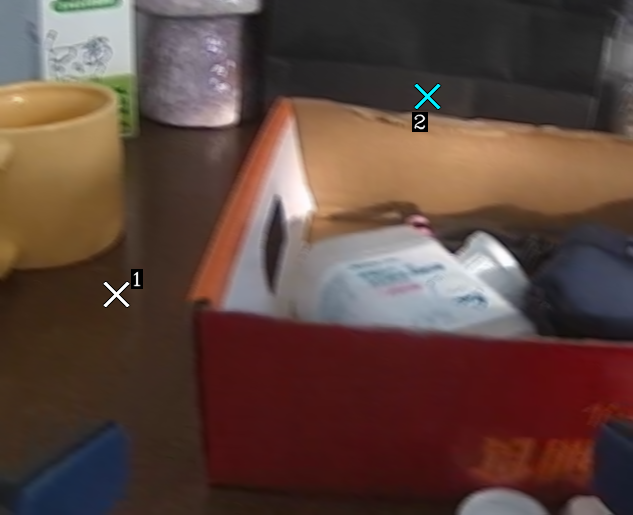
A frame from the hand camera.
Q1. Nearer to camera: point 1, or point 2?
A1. Point 1

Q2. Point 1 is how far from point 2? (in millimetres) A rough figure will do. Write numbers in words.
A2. Three hundred millimetres

